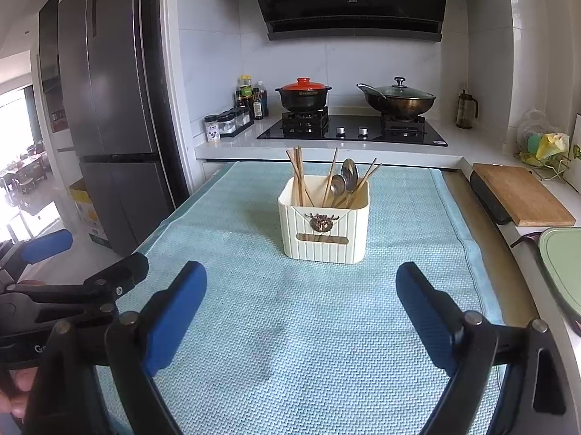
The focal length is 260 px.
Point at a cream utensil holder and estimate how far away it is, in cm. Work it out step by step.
Position in the image: (331, 235)
Edge pixels: (280, 218), (367, 223)
Size in the image = √((367 − 280)² + (223 − 218)²) = 87 px
Real size ≈ 15.7 cm
Distance = focal length × real size / size in the image = 260 × 15.7 / 87 = 46.9 cm
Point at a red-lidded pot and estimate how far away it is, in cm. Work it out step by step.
Position in the image: (305, 95)
Edge pixels: (280, 95), (326, 95)
Size in the image = 326 − 280 = 46 px
Real size ≈ 20.3 cm
Distance = focal length × real size / size in the image = 260 × 20.3 / 46 = 114.7 cm
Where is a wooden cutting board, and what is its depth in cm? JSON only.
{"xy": [521, 193], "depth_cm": 50.3}
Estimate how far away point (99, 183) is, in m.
1.253
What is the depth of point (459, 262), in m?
0.450
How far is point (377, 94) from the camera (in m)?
0.909
